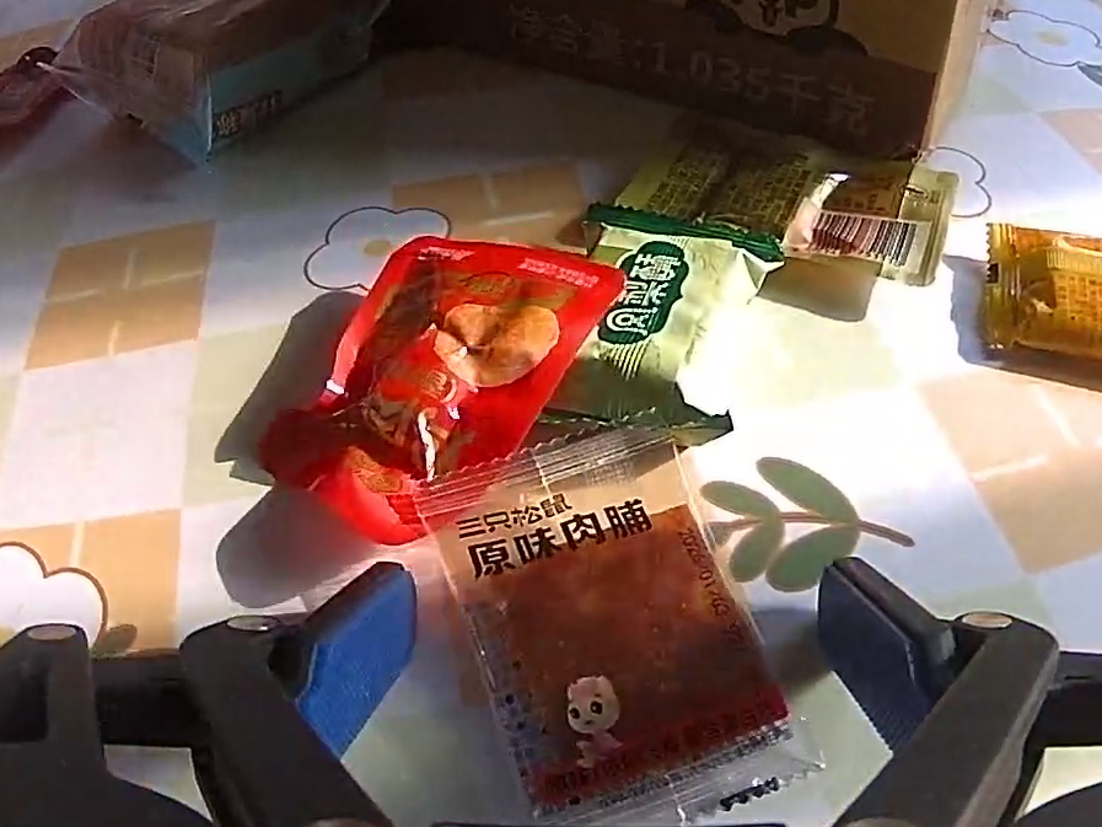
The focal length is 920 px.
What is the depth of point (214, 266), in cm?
24.4
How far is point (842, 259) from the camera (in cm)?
22.6
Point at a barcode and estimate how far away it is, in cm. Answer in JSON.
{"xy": [838, 231], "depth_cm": 23.7}
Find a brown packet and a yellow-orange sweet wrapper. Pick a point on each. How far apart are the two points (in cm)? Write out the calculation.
Brown packet: pixel (640, 703), depth ≈ 12.6 cm
Yellow-orange sweet wrapper: pixel (1063, 293), depth ≈ 20.6 cm
Difference across the image ≈ 12.5 cm
Depth difference = 20.6 - 12.6 = 8.0 cm
Straight-line distance = sqrt(difference across the image^2 + depth difference^2) = sqrt(12.5^2 + 8.0^2) = 14.8 cm
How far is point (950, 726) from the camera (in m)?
0.071
